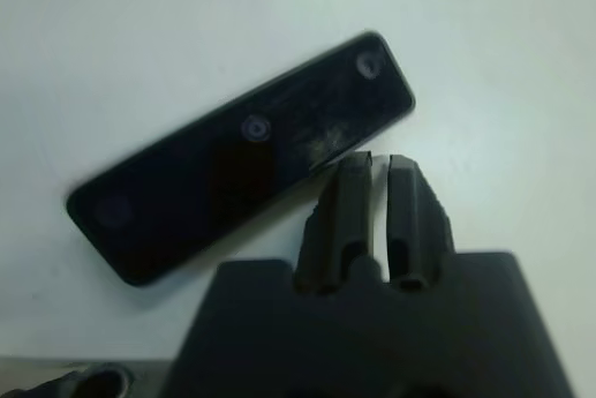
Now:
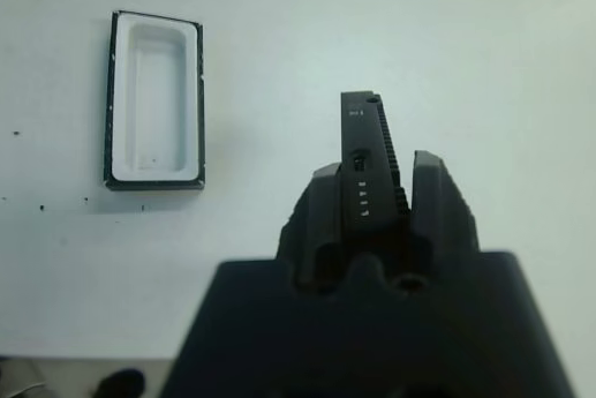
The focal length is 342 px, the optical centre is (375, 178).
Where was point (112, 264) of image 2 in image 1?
[164, 23]
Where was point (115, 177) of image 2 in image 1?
out of view
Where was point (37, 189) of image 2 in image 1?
out of view
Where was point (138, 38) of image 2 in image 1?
out of view
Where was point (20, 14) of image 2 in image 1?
out of view
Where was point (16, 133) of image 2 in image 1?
out of view
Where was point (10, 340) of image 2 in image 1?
[12, 205]
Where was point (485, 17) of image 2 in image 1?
out of view
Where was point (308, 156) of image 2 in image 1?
out of view
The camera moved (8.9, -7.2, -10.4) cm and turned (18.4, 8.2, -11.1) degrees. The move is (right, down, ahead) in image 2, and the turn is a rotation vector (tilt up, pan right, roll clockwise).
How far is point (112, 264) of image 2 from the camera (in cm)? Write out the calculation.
Match in image 1: (164, 23)
Lens distortion: small
With the camera's turn undone = (164, 23) rotated by (-18.4, -8.2, 11.1) degrees = (142, 93)
Parallax in y = 93 - 264 = -171 px
Pixels from centre = 93 - 178 = -85 px
Depth = (focal length * move down - pixels from centre * move ahead) / parallax = (342 * (-7.2) - (-85) * (-10.4)) / (-171) = (-2462.4 - 884) / (-171) = -3346.4 / (-171) = 19.6 cm
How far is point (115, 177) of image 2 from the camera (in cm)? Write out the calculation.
Match in image 1: out of view, so can't triangulate
Estimated depth: about 18.6 cm
